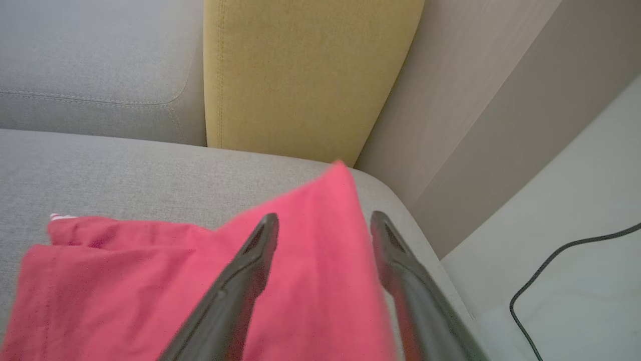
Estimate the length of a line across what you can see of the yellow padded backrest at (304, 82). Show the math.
Physical span ≈ 30.2 cm
Edges: (204, 82), (393, 82)
Span in the image = 393 - 204 = 189 px
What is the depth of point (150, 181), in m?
0.238
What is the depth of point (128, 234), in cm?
16.3
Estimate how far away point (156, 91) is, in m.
0.419
